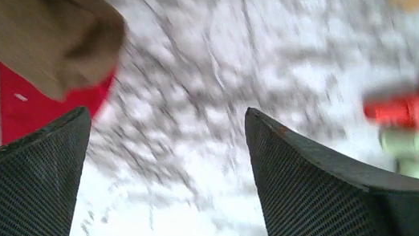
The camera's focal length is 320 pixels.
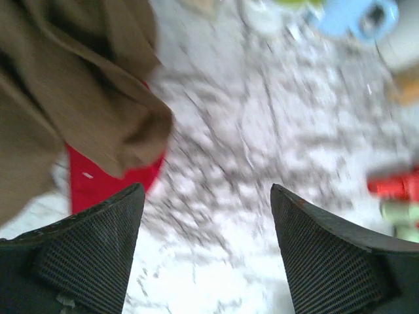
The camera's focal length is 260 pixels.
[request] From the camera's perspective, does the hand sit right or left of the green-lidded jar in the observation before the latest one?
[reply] Left
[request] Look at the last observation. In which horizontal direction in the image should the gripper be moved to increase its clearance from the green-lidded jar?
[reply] Left
